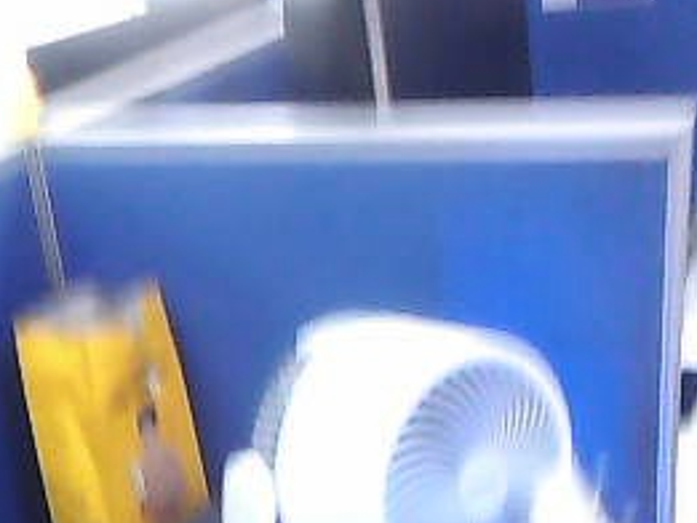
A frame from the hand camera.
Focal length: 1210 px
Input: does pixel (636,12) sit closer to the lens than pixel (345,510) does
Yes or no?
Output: no
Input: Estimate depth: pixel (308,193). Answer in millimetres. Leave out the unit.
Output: 1074
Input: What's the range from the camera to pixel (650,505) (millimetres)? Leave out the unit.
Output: 1035
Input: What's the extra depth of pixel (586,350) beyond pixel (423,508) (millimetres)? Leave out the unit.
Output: 207
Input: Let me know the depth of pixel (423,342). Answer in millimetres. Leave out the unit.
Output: 832
